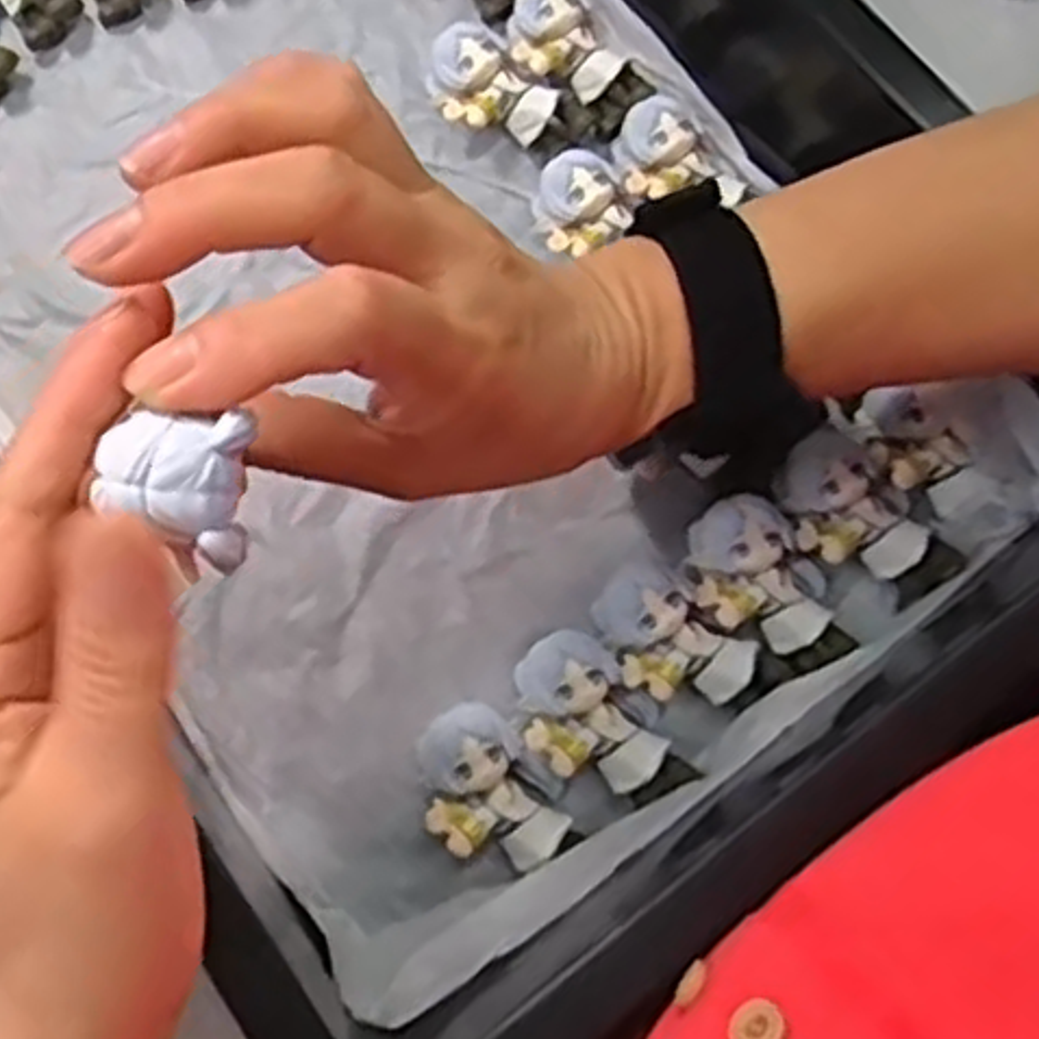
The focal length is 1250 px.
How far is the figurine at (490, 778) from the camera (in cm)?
37.7
